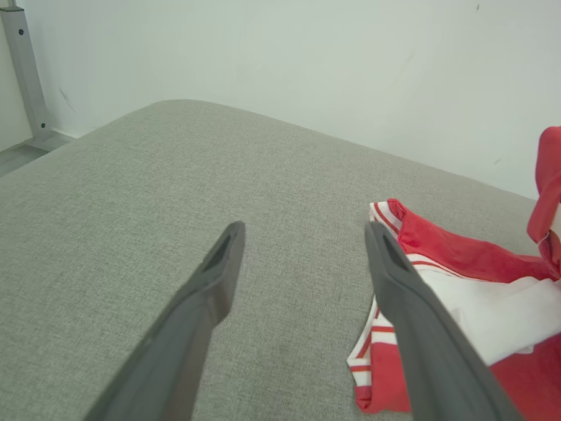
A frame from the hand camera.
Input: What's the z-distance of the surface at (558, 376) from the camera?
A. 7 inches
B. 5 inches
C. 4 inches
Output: A.
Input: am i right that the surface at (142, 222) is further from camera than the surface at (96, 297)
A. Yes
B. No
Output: A.
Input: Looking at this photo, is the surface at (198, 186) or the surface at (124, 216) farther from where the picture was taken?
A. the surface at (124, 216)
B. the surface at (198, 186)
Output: B.
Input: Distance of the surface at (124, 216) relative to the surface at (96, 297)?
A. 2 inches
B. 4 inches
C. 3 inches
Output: C.
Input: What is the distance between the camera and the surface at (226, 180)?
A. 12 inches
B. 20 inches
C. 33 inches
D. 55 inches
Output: A.
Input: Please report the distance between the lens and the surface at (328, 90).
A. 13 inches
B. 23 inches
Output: B.
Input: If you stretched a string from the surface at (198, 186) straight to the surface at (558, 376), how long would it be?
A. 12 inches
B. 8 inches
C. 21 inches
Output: A.
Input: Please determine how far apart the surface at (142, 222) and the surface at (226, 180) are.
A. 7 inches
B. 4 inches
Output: B.
